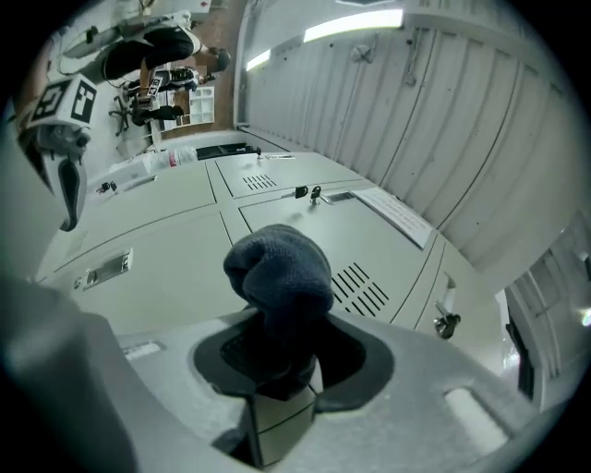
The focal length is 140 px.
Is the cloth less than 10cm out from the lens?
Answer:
yep
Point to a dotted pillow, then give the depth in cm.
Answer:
not found
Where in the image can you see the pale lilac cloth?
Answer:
not found
